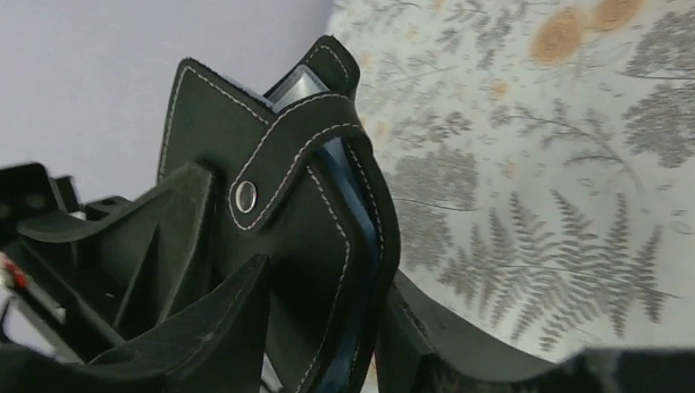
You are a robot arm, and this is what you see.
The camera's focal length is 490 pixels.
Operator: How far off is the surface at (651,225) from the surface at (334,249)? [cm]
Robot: About 21.1 centimetres
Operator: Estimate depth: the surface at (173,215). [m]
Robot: About 0.172 metres
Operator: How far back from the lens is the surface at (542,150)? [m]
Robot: About 0.330 metres
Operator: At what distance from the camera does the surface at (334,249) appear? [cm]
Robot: About 12.6 centimetres
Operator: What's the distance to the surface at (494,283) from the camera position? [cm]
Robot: About 33.4 centimetres
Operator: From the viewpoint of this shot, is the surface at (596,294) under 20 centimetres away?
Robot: No
